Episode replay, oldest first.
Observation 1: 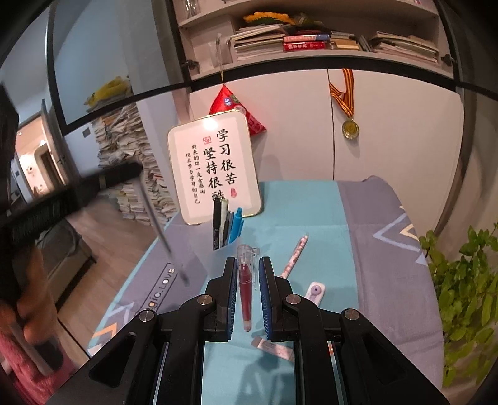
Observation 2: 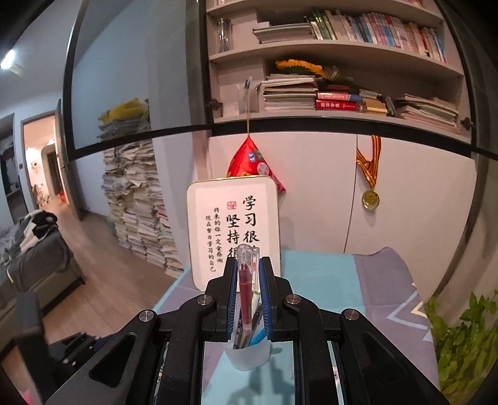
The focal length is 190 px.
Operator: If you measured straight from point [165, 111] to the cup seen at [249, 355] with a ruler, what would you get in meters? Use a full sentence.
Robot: The distance separating point [165, 111] and the cup seen at [249, 355] is roughly 0.67 m.
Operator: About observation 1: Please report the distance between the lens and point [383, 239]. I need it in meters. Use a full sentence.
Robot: The camera's distance to point [383, 239] comes out to 0.29 m.
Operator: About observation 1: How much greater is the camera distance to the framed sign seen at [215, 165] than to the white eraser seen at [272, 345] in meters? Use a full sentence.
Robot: Relative to the camera, the framed sign seen at [215, 165] is deeper than the white eraser seen at [272, 345] by 0.21 m.
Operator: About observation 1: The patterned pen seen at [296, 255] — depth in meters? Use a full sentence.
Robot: The camera's distance to the patterned pen seen at [296, 255] comes out to 0.31 m.
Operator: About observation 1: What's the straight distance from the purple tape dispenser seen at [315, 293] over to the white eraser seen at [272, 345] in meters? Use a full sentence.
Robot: In the real scene, the purple tape dispenser seen at [315, 293] and the white eraser seen at [272, 345] are separated by 0.09 m, point to point.
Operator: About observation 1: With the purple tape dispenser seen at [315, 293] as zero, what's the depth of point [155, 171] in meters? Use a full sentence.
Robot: Behind the purple tape dispenser seen at [315, 293], at a greater camera distance, sits point [155, 171], by 0.78 m.
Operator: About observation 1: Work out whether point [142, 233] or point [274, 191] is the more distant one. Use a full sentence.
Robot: Of the two, point [142, 233] and point [274, 191], the farther is point [142, 233].
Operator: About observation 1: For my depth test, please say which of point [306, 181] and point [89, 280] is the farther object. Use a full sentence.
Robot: Ranking point [306, 181] and point [89, 280] by depth, the farther comes out as point [89, 280].
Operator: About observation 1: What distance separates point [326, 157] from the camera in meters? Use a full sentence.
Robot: The estimated depth of point [326, 157] from the camera is 0.61 m.
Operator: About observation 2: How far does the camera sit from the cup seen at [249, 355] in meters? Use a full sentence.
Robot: The camera is separated from the cup seen at [249, 355] by 0.20 m.
